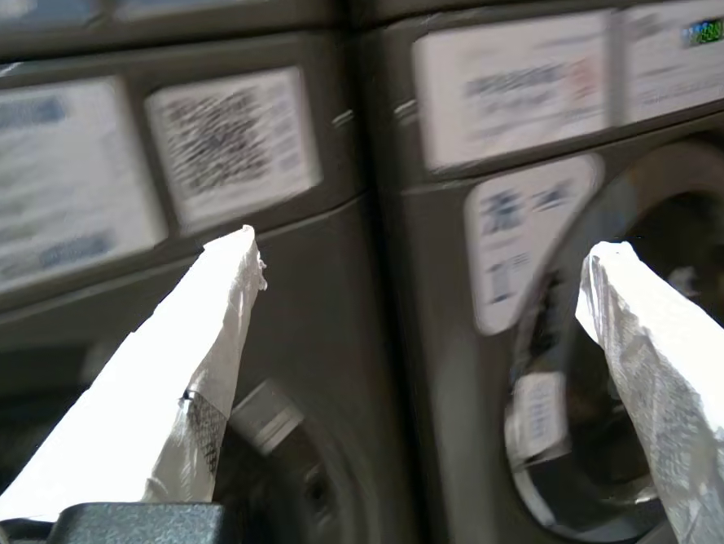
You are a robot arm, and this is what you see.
please estimate depth for pixel (x=478, y=373)
[mm] Roughly is fine.
520 mm

Estimate the camera's range to pixel (x=562, y=440). [mm] Roughly is fine.
593 mm

Which one is closer up, pixel (x=402, y=417) or pixel (x=424, y=140)?
pixel (x=424, y=140)

Less than 200 mm from the camera: is that where pixel (x=387, y=3) is?
no

